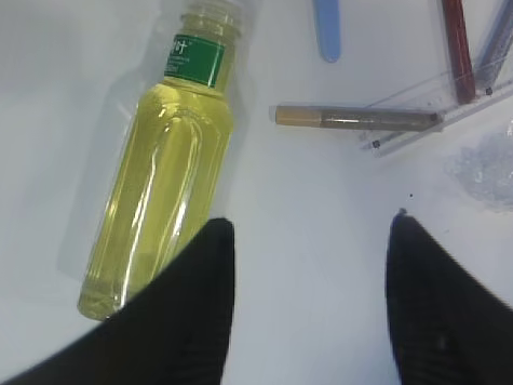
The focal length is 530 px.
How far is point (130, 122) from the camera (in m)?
0.36
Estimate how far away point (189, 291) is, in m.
0.09
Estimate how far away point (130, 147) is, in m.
0.31
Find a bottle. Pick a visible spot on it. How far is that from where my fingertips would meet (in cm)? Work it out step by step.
Where the fingertips would meet: pixel (313, 254), depth: about 12.0 cm
Bottle: pixel (159, 201), depth: about 30.8 cm
Ahead = object depth - fingertip depth = 30.8 - 12.0 = 18.8 cm
Right of the fingertips: about -8.6 cm
Down from the fingertips: about 1.9 cm
Total distance = sqrt(ahead^2 + right^2 + down^2) = sqrt(18.8^2 + (-8.6)^2 + 1.9^2) = 20.8 cm
